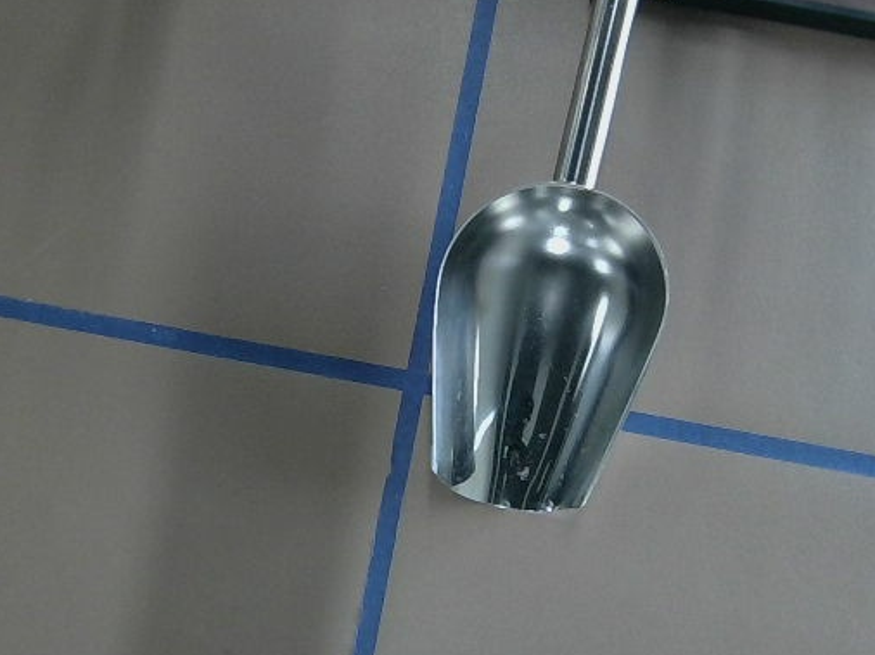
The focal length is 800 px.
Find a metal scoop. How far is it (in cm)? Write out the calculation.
Location: (552, 275)
Edges: (487, 206), (664, 272)
Size in pixels = sqrt((664 - 487)^2 + (272 - 206)^2) = 189 px
Actual size ≈ 7.9 cm
Distance = focal length * actual size / size in pixels = 800 * 7.9 / 189 = 33.4 cm
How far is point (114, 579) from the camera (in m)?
0.372
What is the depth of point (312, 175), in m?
0.382
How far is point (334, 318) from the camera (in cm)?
37.7
